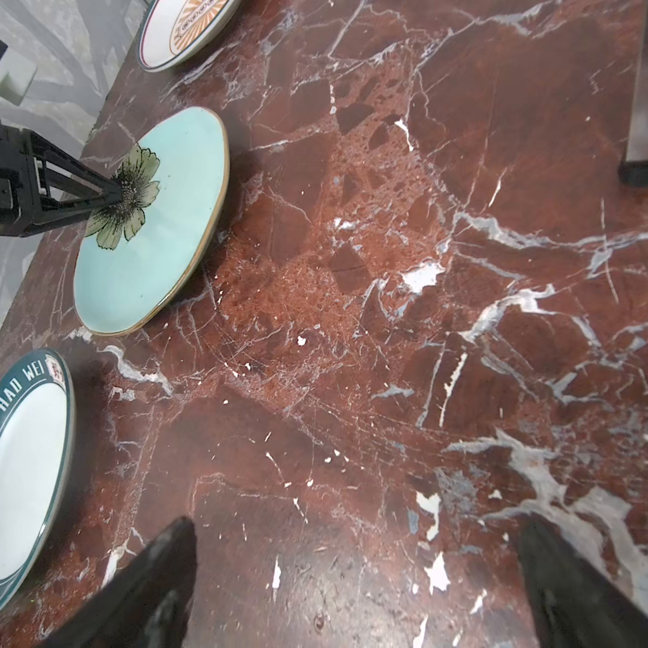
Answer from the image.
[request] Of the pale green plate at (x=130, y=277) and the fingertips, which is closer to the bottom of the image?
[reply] The fingertips
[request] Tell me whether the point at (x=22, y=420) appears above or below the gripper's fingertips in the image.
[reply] Above
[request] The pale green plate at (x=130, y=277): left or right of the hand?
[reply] Left
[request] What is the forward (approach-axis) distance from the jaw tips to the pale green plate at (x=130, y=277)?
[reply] 24.1 cm
